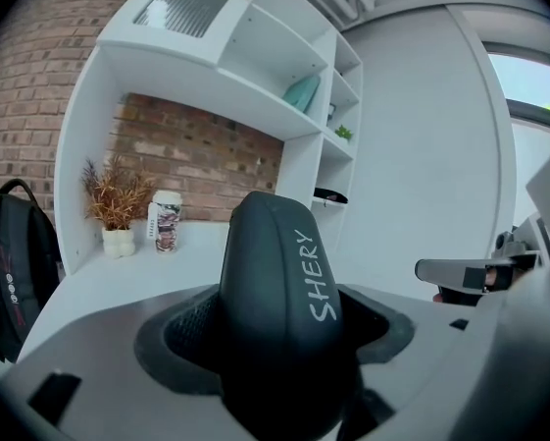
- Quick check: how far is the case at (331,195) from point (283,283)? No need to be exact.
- around 61 cm
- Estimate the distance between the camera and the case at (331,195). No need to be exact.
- around 61 cm
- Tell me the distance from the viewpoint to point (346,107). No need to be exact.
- around 64 cm
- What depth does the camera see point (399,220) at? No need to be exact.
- around 55 cm
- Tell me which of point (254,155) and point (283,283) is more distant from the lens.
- point (254,155)
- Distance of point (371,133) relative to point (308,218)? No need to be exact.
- around 79 cm
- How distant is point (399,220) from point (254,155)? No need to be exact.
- around 74 cm
